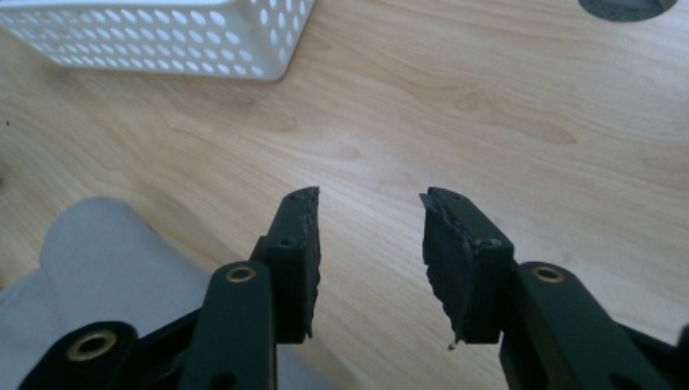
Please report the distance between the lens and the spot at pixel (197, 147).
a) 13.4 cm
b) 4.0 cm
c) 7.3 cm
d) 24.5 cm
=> d
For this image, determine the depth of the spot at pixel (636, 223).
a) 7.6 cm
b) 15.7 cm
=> b
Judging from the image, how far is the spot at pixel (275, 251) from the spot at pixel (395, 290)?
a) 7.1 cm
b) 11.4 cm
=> b
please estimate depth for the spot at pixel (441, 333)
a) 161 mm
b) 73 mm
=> a
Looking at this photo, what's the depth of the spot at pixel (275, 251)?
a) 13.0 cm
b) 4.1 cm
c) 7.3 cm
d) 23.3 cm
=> c
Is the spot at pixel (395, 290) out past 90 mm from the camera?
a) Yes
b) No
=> a
